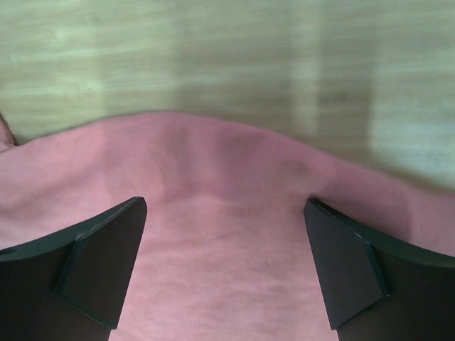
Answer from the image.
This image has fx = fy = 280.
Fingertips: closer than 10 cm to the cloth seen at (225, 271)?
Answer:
yep
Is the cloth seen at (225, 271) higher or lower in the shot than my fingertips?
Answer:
lower
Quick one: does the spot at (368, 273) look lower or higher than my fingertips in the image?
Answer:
lower
